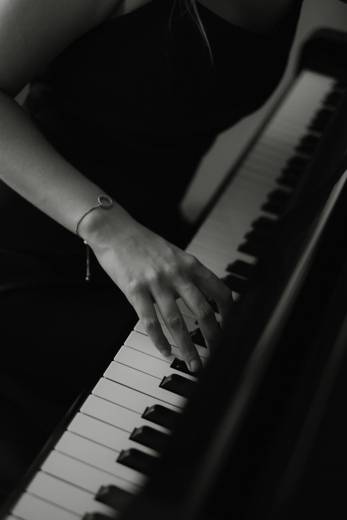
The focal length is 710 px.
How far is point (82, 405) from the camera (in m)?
0.550
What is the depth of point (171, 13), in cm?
65.6
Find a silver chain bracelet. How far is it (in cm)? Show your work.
Position in the image: (104, 205)
Opposite edges: (86, 280), (102, 195)
Size in the image = sqrt((102 - 86)**2 + (280 - 195)**2) = 86 px
Real size ~ 7.6 cm
Depth = focal length * real size / size in the image = 710 * 7.6 / 86 = 62.7 cm
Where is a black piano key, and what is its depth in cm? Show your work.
Position in the image: (138, 461)
Opposite edges: (119, 454), (155, 466)
Size in the image = sqrt((155 - 119)**2 + (466 - 454)**2) = 38 px
Real size ~ 2.8 cm
Depth = focal length * real size / size in the image = 710 * 2.8 / 38 = 52.3 cm
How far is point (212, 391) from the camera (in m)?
0.465
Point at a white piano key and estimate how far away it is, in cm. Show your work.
Position in the image: (84, 474)
Opposite edges: (44, 462), (138, 491)
Size in the image = sqrt((138 - 44)**2 + (491 - 462)**2) = 98 px
Real size ~ 7.1 cm
Depth = focal length * real size / size in the image = 710 * 7.1 / 98 = 51.4 cm
